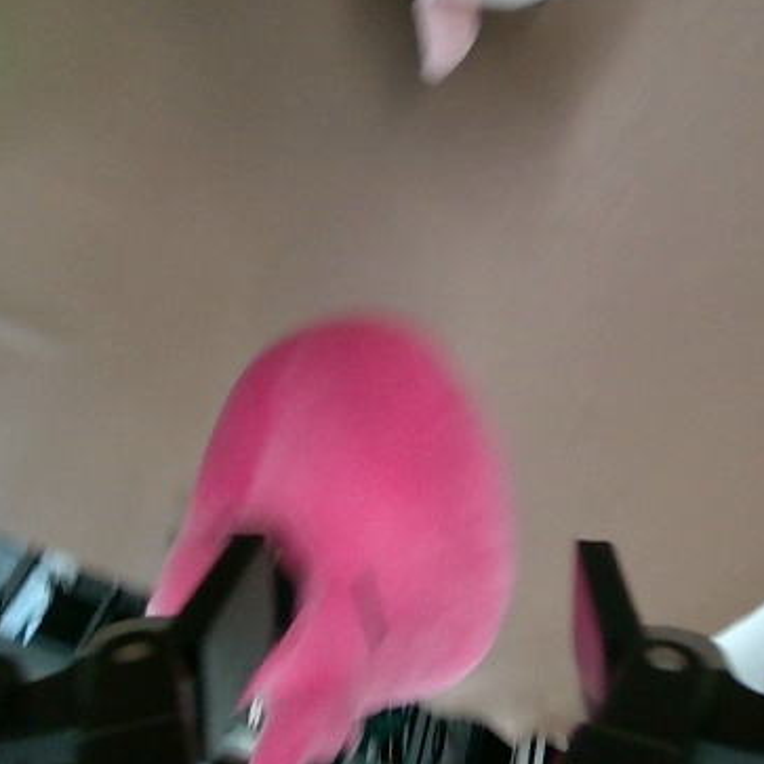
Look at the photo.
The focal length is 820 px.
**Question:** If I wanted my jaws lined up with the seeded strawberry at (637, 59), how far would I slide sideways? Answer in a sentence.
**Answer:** I can't answer that: there isn't a seeded strawberry in the photo.

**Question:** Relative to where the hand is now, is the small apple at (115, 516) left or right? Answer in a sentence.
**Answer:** The camera can't see the small apple from here.

**Question:** From this vantage point, how far off is the toy at (371, 495)? Answer in a sentence.
**Answer:** Its depth is about 17.4 cm.

